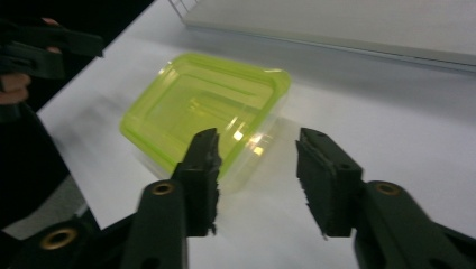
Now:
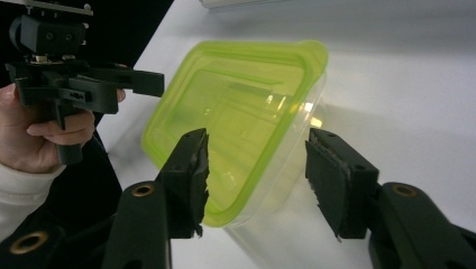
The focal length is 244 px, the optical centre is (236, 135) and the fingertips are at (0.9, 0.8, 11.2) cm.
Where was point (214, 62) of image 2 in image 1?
[197, 70]
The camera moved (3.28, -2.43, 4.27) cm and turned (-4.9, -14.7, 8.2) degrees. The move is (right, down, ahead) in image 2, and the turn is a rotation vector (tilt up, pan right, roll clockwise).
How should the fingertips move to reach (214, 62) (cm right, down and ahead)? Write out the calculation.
In image 1: (197, 70)
Lens distortion: small
Without the rotation = (197, 70) rotated by (4.9, 14.7, -8.2) degrees = (249, 50)
Disparity in x = 249 − 214 = 35 px
Pixels from centre = 249 − 236 = 13 px
Depth = (focal length × move right − pixels from centre × move ahead) / disparity = (244 × 3.28 − 13 × 4.27) / 35 = (800.32 − 55.51) / 35 = 744.81 / 35 = 21.3 cm
Right of the camera = (x − centre x) × depth / focal length = (214 − 236) × 21.3 / 244 = -1.9 cm
Down from the camera = (y − centre y) × depth / focal length = (62 − 135) × 21.3 / 244 = -6.4 cm
From the fingertips = (right, down, depth) − fingertips = (-1.9, -6.4, 21.3) − (0.9, 0.8, 11.2) = (-2.8, -7.2, 10.1) cm
Between the fingers? no
